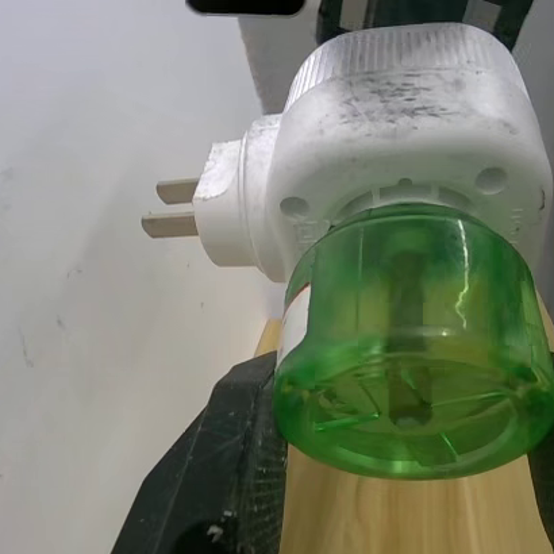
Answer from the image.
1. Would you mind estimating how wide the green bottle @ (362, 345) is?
1.5 in
